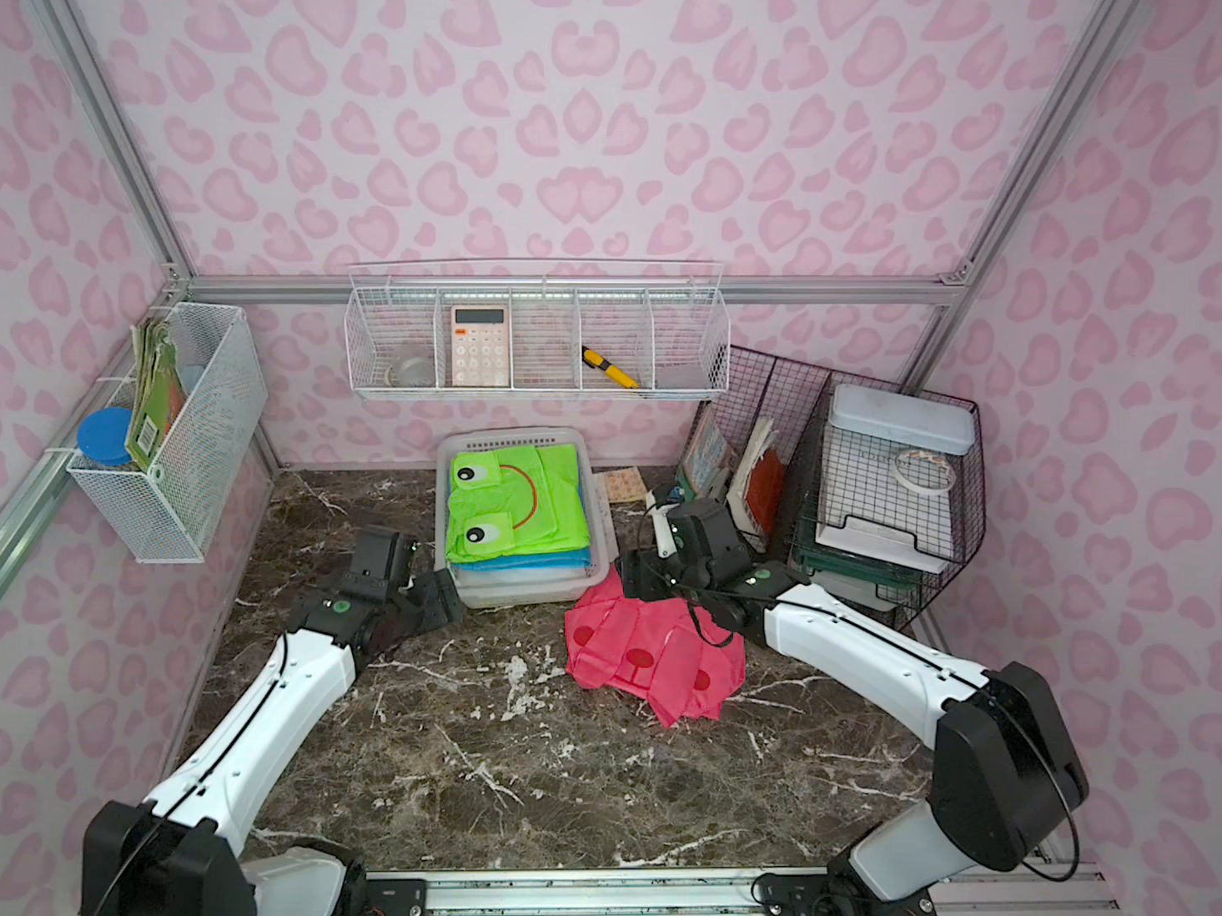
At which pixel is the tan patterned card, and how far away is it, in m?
(622, 485), 1.191 m
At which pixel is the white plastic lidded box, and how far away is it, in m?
(878, 498), 0.898 m
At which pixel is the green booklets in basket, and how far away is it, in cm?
(161, 388), 74.3 cm
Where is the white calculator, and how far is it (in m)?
(480, 352), 0.959 m
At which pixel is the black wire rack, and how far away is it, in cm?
(876, 485), 91.4 cm
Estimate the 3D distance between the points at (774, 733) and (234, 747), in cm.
72.2
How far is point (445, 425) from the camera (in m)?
1.203
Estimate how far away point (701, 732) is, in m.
0.893
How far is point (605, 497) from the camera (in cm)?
116.5
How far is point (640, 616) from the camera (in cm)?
99.4
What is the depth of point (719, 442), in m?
1.190
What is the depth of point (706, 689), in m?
0.924
